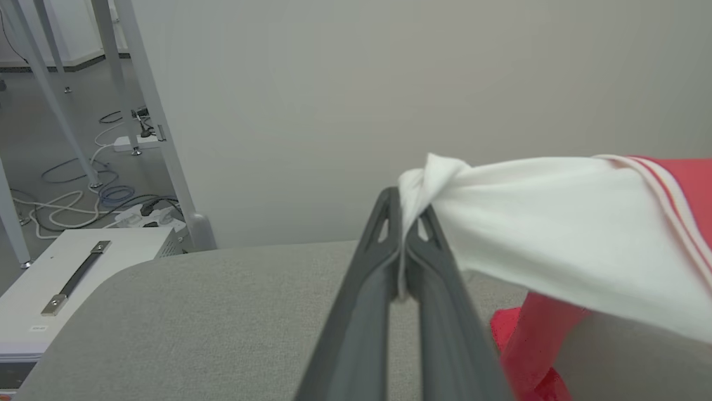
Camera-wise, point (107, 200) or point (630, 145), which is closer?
The closer one is point (630, 145).
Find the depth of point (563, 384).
33.5 centimeters from the camera.
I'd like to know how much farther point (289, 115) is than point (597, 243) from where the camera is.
Point (289, 115) is farther by 53.0 centimeters.
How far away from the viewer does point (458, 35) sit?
Around 53.9 centimeters.
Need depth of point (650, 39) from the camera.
About 52.4 centimeters.
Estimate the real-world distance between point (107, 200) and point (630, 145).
About 155.0 centimeters, straight-line.
